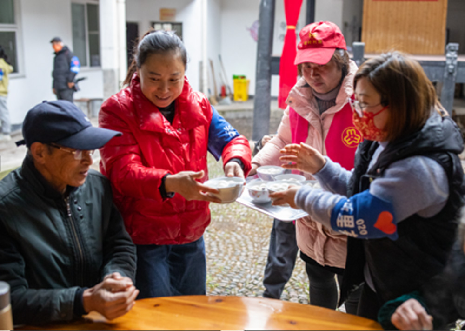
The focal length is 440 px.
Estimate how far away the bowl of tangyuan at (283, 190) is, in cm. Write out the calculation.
Edge pixels: (267, 184), (300, 184)
Physical size ≈ 16.6 cm
Size in pixels = 300 - 267 = 33 px
Distance from the camera = focal length * physical size / size in pixels = 440 * 16.6 / 33 = 221.3 cm
